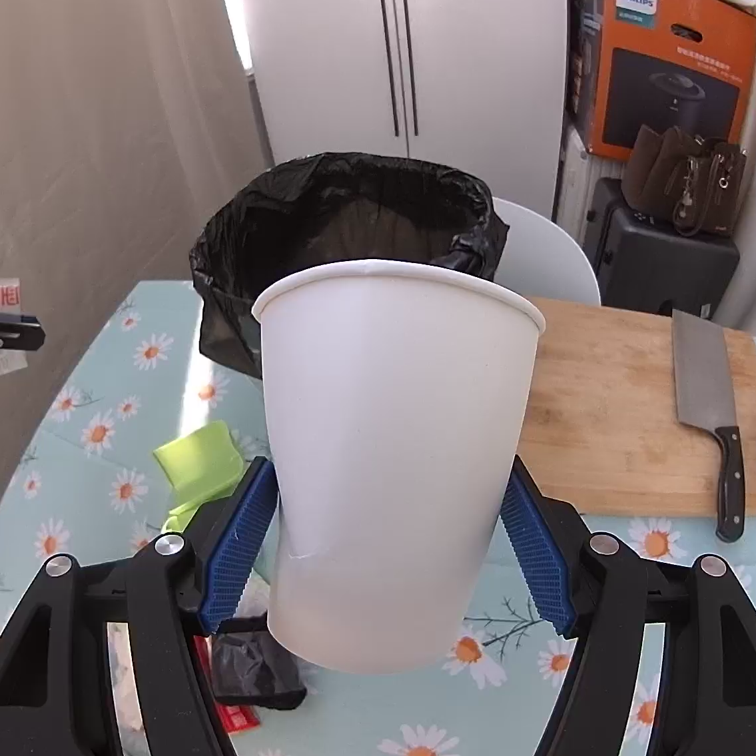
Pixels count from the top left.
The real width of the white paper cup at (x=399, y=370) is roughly 0.057m.
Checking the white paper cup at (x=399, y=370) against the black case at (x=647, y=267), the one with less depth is the white paper cup.
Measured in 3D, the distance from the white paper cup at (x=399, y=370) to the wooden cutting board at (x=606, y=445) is 0.326m.
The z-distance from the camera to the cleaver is 0.355m.
